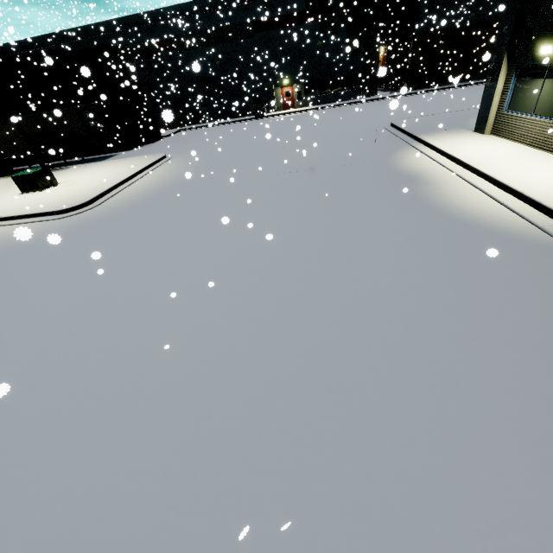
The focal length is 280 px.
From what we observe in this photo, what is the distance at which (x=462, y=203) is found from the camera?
7.63 m

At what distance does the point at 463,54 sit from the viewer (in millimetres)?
29656

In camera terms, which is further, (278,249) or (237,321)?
(278,249)

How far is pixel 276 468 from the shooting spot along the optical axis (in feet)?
10.1

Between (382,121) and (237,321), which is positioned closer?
(237,321)

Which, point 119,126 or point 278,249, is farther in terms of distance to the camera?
point 119,126

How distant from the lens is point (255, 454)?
10.6 ft

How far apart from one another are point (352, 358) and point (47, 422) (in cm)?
450

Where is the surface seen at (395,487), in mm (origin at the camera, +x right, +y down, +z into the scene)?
(1196, 2127, 2783)

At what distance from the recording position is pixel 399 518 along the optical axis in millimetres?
2592

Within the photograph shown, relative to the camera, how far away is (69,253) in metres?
8.72

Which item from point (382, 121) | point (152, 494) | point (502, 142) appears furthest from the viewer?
point (382, 121)

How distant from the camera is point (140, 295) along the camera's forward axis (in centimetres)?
622

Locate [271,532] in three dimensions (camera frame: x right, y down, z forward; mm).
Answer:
(-45, 2447, 2641)

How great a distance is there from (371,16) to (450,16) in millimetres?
8014

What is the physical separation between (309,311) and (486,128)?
508 inches

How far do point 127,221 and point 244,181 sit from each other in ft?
16.7

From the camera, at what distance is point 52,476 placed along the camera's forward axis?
3.34 meters

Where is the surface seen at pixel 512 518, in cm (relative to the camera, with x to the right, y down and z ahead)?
(213, 218, 249)

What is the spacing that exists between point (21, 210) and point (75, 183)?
155 inches

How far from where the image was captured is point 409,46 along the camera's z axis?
29891mm

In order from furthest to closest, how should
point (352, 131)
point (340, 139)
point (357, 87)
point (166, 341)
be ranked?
point (357, 87), point (352, 131), point (340, 139), point (166, 341)

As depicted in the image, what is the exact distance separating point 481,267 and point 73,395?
24.5ft
